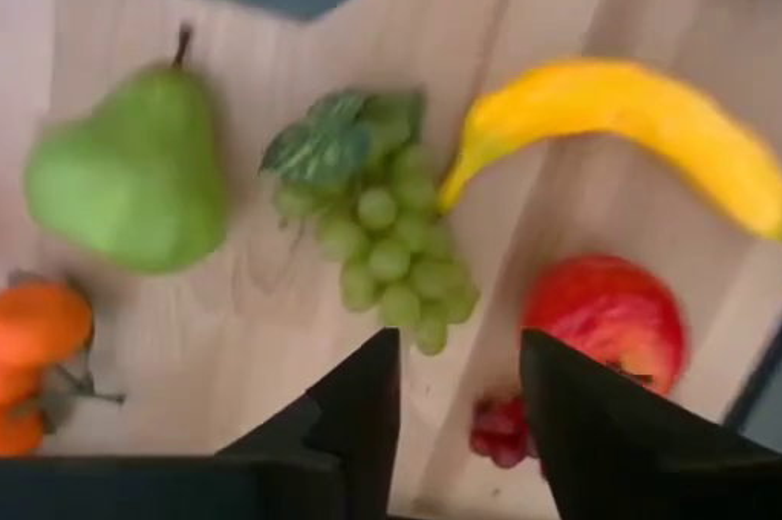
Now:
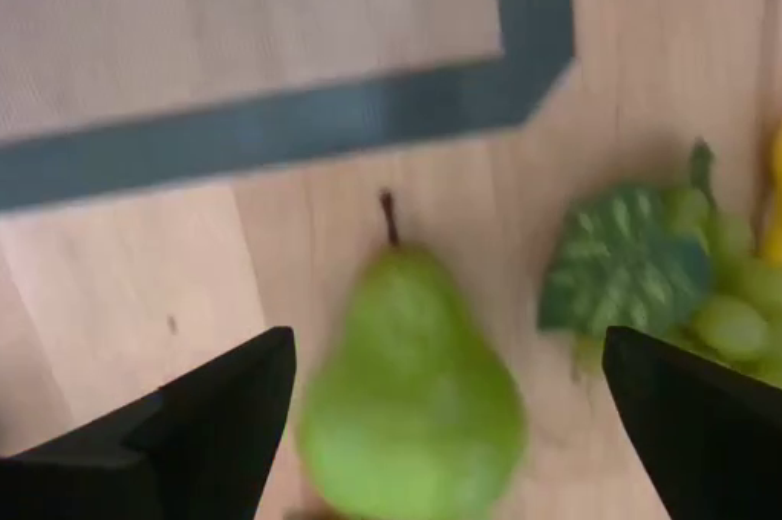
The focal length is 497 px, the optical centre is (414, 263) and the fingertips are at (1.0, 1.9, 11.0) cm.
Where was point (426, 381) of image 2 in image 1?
[145, 152]
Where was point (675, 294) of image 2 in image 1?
[339, 163]
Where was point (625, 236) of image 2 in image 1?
[330, 117]
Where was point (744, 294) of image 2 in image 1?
[393, 190]
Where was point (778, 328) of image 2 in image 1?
[401, 216]
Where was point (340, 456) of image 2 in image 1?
[57, 178]
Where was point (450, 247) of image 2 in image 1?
[224, 90]
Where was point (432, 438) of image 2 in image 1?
[131, 187]
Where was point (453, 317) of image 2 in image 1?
[191, 126]
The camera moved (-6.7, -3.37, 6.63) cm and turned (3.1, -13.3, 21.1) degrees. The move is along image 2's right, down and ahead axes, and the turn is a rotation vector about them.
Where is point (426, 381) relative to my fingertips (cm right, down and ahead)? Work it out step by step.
Same point in image 1: (145, 152)
Lens distortion: small
Without the rotation = (145, 152) rotated by (-3.1, 13.3, -21.1) degrees = (264, 262)
Shift in x = 264 - 426 = -162 px
Pixels from centre = 264 - 414 = -150 px
Depth = (focal length · move right - pixels from centre · move ahead) / shift = (497 · (-6.7) - (-150) · 6.63) / (-162) = (-3329.9 - (-994.5)) / (-162) = -2335.4 / (-162) = 14.4 cm
Right of the camera = (x - centre x) · depth / focal length = (426 - 414) · 14.4 / 497 = 0.3 cm
Down from the camera = (y - centre y) · depth / focal length = (381 - 263) · 14.4 / 497 = 3.4 cm
From the fingertips = (right, down, depth) - fingertips = (0.3, 3.4, 14.4) - (1.0, 1.9, 11.0) = (-0.7, 1.5, 3.4) cm
Between the fingers? no
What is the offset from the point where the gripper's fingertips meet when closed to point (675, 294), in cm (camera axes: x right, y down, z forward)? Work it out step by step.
Same point in image 1: (339, 163)
Lens distortion: small
Without the rotation = (339, 163) rotated by (-3.1, 13.3, -21.1) degrees = (427, 204)
Shift in x = 427 - 675 = -248 px
Pixels from centre = 427 - 414 = 13 px
Depth = (focal length · move right - pixels from centre · move ahead) / shift = (497 · (-6.7) - 13 · 6.63) / (-248) = (-3329.9 - 86.19) / (-248) = -3416.09 / (-248) = 13.8 cm
Right of the camera = (x - centre x) · depth / focal length = (675 - 414) · 13.8 / 497 = 7.2 cm
Down from the camera = (y - centre y) · depth / focal length = (294 - 263) · 13.8 / 497 = 0.9 cm
From the fingertips = (right, down, depth) - fingertips = (7.2, 0.9, 13.8) - (1.0, 1.9, 11.0) = (6.2, -1.0, 2.8) cm
Between the fingers? no
